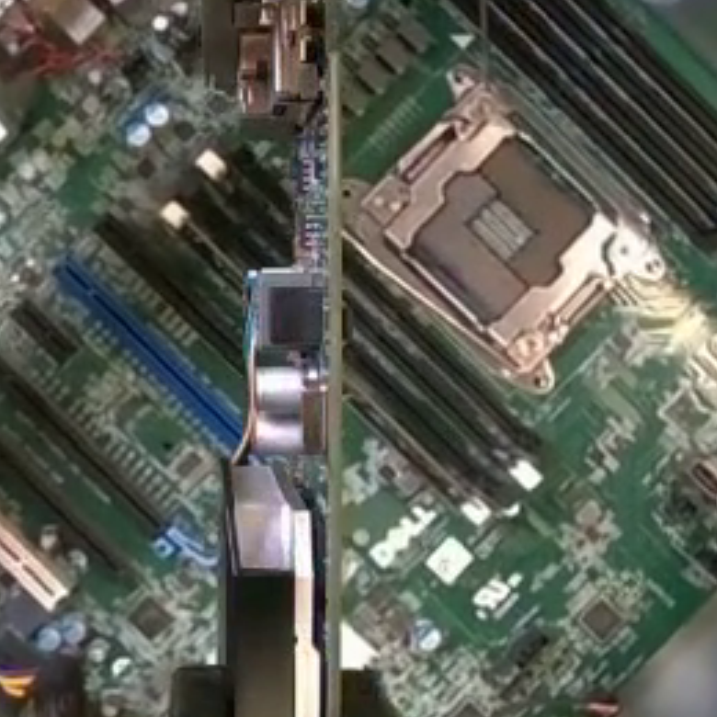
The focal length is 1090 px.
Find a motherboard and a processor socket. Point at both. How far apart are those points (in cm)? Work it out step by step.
Motherboard: pixel (599, 381), depth ≈ 37.7 cm
Processor socket: pixel (478, 224), depth ≈ 37.6 cm
Gap in the image plane ≈ 6.9 cm
Depth gap = 37.7 − 37.6 = 0.1 cm
Straight-line distance = √(gap in the image plane² + depth gap²) = √(6.9² + 0.1²) = 6.9 cm
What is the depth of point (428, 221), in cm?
37.4
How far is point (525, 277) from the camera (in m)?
0.376
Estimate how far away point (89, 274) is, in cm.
37.6
